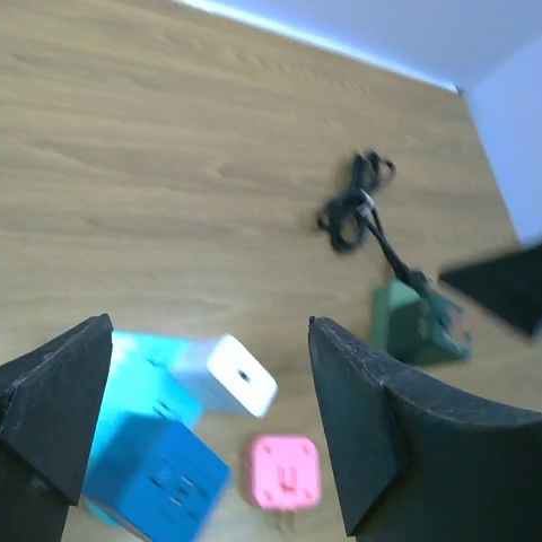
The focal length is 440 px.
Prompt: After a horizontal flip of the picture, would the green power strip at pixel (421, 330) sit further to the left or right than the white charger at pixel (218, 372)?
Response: left

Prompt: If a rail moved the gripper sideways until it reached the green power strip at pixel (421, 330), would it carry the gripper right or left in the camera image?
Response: right

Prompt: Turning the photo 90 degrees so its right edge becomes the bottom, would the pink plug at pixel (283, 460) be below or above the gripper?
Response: below

